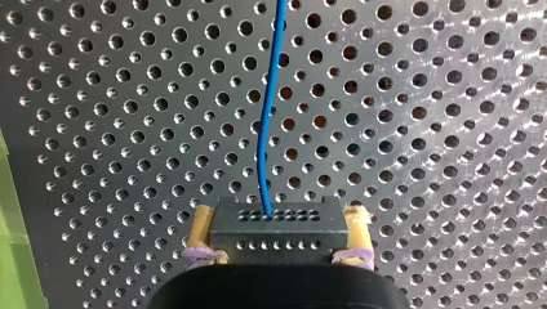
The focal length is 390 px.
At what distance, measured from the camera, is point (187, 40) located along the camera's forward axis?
0.23 metres

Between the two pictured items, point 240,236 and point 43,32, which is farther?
point 43,32

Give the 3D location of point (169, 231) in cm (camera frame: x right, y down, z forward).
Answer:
(-7.4, 4.6, 27.1)

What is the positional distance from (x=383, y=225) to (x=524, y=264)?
0.314ft

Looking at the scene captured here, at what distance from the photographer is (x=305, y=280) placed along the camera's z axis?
7.5 centimetres

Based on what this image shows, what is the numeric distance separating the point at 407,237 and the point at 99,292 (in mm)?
229

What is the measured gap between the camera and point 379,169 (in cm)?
24.4

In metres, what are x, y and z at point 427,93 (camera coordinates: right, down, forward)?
(0.088, -0.042, 0.226)

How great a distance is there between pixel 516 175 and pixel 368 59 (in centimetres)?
11.6

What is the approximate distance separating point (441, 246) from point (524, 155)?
0.247ft

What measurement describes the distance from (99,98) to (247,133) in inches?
3.72

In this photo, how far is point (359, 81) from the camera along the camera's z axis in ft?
0.75

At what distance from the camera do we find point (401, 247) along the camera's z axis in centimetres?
26.0

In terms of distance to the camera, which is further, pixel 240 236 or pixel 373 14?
pixel 373 14

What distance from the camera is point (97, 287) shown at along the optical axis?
29.1cm

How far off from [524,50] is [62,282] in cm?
34.2

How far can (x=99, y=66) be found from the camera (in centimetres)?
23.8

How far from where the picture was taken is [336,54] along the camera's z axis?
0.22 m

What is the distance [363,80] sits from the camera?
0.744 feet

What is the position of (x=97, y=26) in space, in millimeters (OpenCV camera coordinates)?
(-106, -83, 232)

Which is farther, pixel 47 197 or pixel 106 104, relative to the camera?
pixel 47 197

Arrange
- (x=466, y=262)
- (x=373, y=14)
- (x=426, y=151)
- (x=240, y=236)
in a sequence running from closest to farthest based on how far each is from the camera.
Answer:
(x=240, y=236)
(x=373, y=14)
(x=426, y=151)
(x=466, y=262)

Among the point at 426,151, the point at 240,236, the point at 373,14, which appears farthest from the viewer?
the point at 426,151
